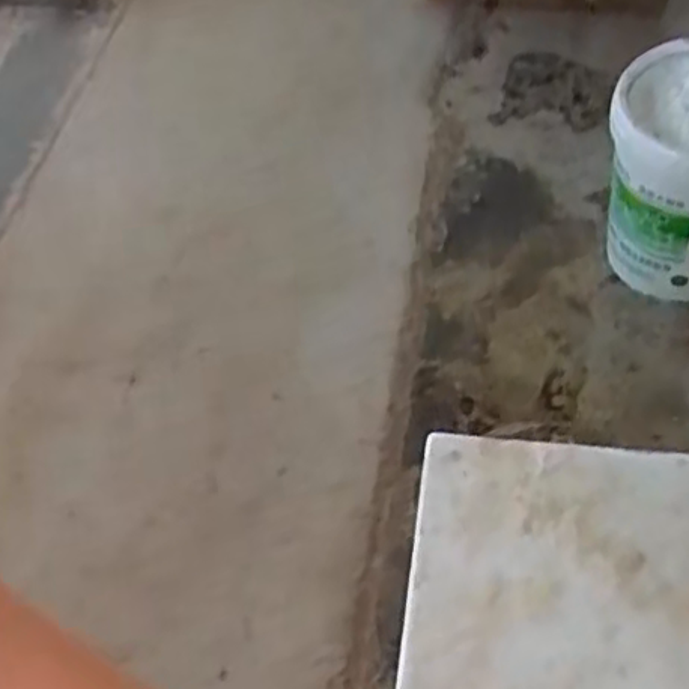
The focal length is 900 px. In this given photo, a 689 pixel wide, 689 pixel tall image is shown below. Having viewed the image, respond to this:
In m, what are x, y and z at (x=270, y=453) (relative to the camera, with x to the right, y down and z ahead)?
(-0.123, 0.181, 1.496)

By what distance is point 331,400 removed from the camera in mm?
1551

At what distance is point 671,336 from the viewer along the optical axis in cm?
158.9

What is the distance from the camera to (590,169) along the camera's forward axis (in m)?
1.911

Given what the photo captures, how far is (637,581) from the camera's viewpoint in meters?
0.479

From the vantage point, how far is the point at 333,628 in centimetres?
129.3

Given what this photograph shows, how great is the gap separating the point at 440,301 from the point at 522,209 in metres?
0.263

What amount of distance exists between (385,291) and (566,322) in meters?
0.338

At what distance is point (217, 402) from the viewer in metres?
1.571

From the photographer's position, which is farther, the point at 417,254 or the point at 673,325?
the point at 417,254

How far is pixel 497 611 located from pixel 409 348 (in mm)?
1112

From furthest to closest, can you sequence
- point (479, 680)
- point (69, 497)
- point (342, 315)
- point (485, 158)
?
point (485, 158) → point (342, 315) → point (69, 497) → point (479, 680)

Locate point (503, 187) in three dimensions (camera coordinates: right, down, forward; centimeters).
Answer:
(32.8, -32.5, 184.8)

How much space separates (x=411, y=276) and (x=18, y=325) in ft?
2.426

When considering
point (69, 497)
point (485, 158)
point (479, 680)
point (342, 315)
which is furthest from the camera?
point (485, 158)

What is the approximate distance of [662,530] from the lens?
19.45 inches

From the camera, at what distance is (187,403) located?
5.250 feet

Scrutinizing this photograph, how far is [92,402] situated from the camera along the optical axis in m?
1.608

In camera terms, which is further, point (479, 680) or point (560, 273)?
point (560, 273)

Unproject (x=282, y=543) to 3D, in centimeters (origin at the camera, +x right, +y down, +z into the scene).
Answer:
(-9.6, 30.7, 138.6)

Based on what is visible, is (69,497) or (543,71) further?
(543,71)

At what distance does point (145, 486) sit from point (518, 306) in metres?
0.750

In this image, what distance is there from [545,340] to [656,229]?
0.274 m
